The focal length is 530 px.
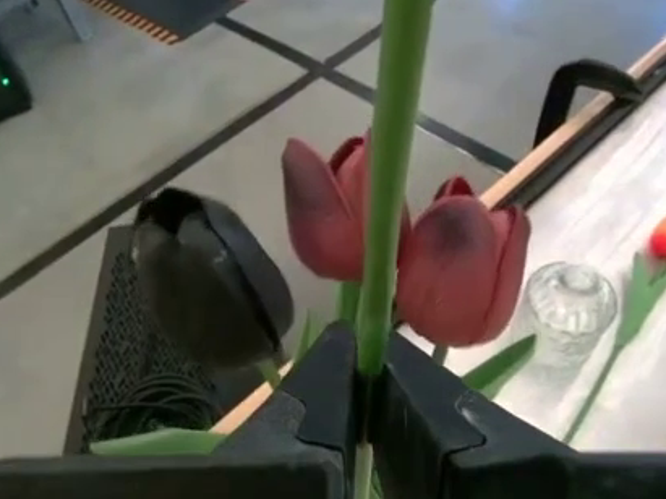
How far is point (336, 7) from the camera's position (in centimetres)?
256.1

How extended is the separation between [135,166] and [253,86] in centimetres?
61.1

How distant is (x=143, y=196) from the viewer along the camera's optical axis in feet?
5.94

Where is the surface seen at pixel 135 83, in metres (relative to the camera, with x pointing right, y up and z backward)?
(-0.873, 0.730, -2.280)

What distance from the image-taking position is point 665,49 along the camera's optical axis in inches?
26.46

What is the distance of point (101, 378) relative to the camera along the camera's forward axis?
0.73 metres

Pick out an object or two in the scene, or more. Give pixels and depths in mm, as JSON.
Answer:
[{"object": "green stem", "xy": [399, 140], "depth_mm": 69}]

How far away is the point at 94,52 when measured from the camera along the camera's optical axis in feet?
8.09

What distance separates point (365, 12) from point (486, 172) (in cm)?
117.6

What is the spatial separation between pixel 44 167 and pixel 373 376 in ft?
7.24

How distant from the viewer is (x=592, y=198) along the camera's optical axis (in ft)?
1.82

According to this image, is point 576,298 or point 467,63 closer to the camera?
point 576,298

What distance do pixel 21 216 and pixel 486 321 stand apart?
2.02 m

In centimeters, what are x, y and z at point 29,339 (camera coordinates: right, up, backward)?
(-88.2, -26.2, -147.6)

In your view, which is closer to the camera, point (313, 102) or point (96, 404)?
point (96, 404)

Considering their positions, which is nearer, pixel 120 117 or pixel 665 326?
pixel 665 326

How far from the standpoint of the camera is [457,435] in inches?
2.46

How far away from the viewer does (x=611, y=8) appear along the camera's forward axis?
2.37m
